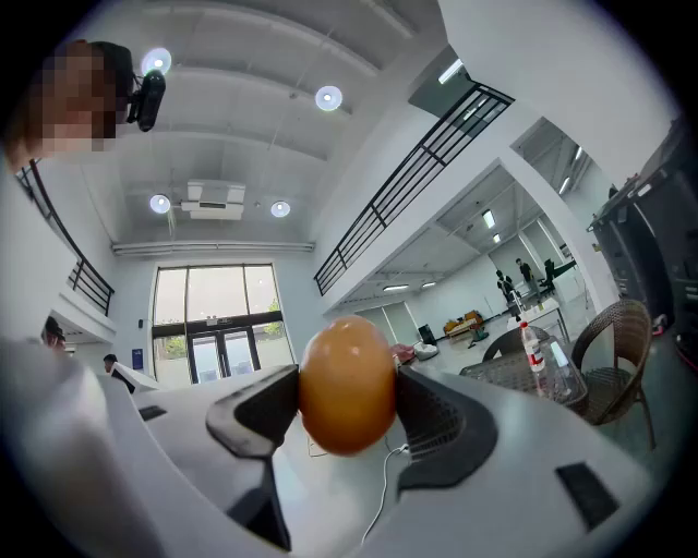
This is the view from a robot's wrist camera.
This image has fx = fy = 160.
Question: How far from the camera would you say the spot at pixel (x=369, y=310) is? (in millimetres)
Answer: 5840

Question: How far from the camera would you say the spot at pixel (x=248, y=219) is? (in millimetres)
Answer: 4504

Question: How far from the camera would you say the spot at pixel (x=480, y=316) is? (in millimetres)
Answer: 5406

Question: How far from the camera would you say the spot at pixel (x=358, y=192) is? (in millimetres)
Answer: 3452

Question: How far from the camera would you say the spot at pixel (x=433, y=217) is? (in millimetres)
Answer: 2199

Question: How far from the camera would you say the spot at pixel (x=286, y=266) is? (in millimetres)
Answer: 4790

